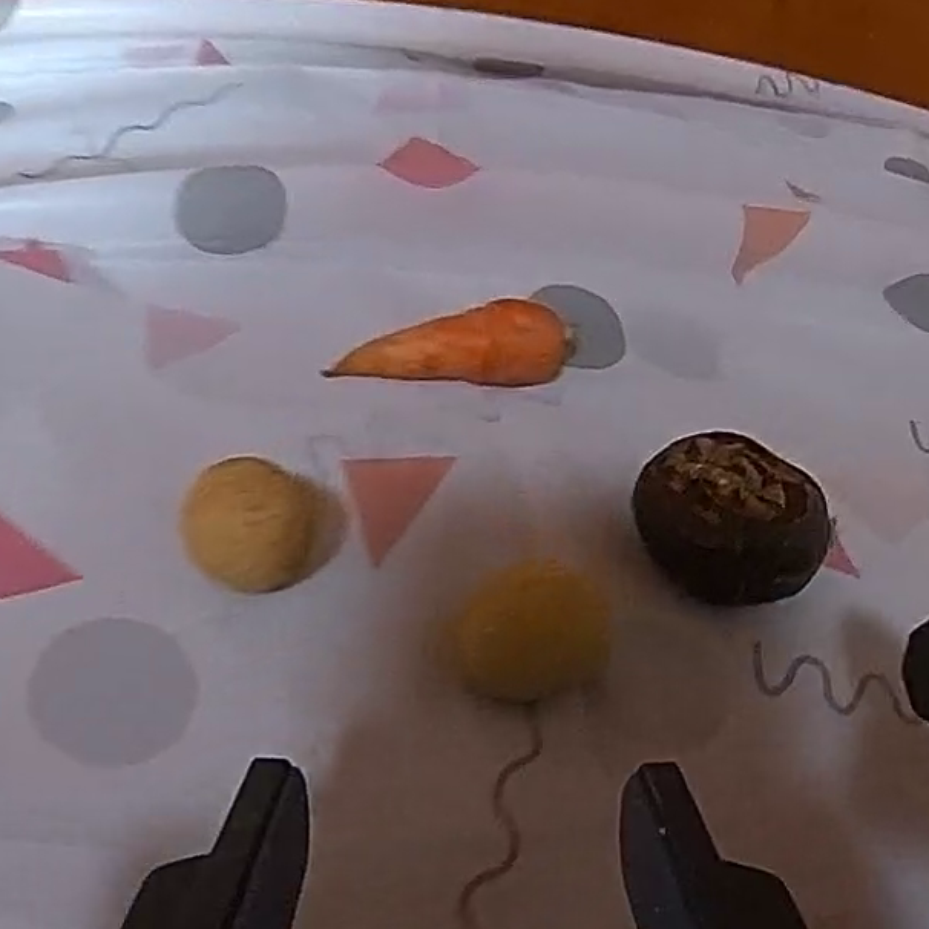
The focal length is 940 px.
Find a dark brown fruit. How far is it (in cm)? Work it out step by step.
Location: (736, 521)
Endpoints: (644, 469), (813, 574)
Size in the image = √((813 - 644)² + (574 - 469)²) = 199 px
True size ≈ 4.3 cm
Depth = focal length × true size / size in the image = 940 × 4.3 / 199 = 20.3 cm
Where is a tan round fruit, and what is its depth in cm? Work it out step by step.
Location: (241, 521)
Endpoints: (247, 457), (247, 592)
Size in the image = 592 - 457 = 135 px
True size ≈ 2.5 cm
Depth = focal length × true size / size in the image = 940 × 2.5 / 135 = 17.4 cm
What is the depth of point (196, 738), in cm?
15.4
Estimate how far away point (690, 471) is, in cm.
19.9
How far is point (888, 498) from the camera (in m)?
0.236
